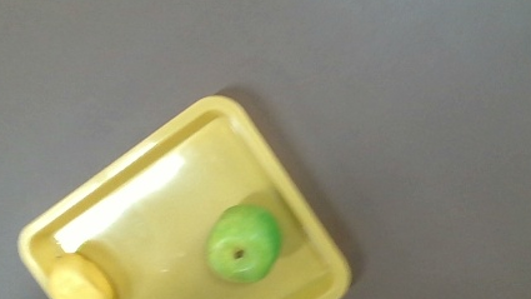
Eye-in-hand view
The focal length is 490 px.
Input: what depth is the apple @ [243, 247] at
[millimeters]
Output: ~486 millimeters
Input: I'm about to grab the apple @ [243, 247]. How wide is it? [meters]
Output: ~0.073 meters
